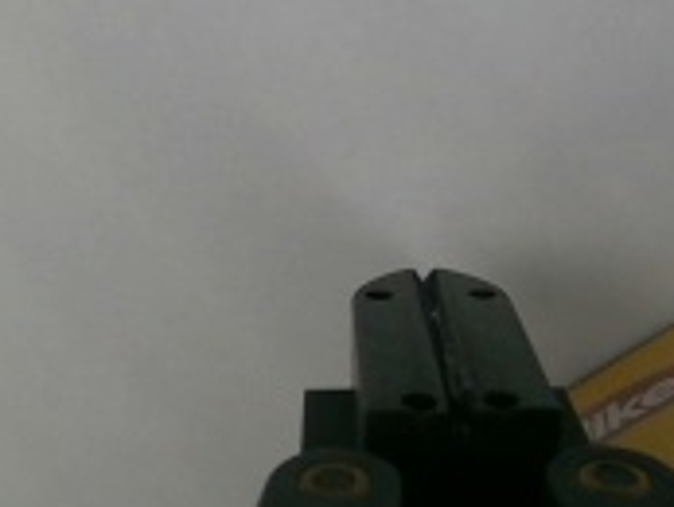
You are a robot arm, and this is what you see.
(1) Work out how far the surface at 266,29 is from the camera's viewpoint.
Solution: 14.0 cm
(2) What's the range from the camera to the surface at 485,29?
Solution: 13.8 cm
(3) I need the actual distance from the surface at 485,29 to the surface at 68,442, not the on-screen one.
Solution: 11.1 cm
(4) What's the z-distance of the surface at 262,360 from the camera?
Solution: 15.8 cm
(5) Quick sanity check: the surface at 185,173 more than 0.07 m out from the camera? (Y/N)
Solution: Y
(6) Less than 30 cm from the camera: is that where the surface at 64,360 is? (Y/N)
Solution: Y
